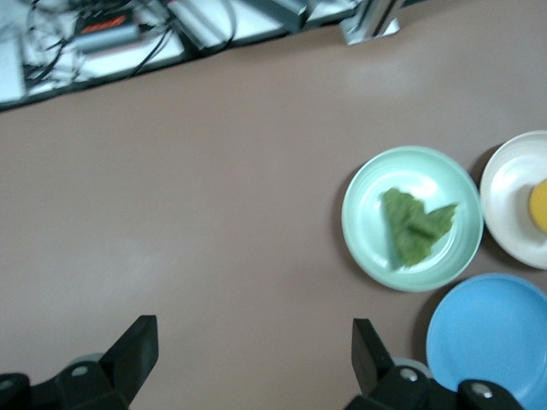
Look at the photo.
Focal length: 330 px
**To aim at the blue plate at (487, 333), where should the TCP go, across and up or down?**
Right 31 centimetres, down 14 centimetres.

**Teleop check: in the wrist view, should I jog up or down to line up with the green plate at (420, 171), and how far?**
Up 9 centimetres.

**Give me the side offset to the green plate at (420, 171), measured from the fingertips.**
Right 22 centimetres.

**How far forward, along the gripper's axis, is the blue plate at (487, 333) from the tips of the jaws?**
~29 centimetres.

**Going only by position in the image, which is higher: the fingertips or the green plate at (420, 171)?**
The green plate at (420, 171).

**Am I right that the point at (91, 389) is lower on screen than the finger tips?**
Yes.

